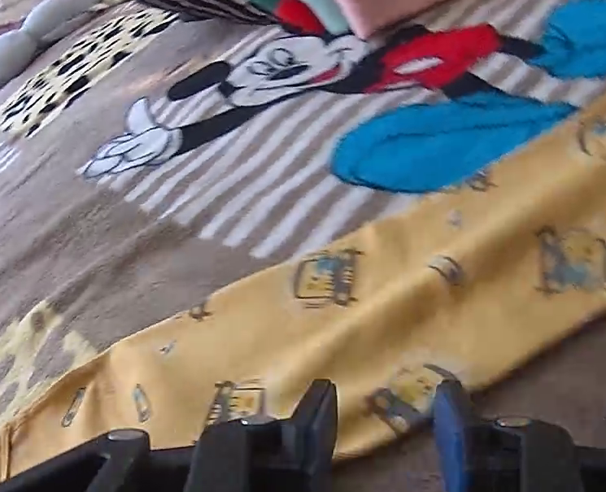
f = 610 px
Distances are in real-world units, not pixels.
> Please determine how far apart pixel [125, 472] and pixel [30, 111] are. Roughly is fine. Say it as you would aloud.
Twenty-six inches.
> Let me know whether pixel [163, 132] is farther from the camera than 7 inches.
Yes.
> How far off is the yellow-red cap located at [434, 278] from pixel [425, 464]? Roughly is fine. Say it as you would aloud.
No yellow-red cap visible.
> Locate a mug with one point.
Not visible.
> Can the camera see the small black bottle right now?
No.
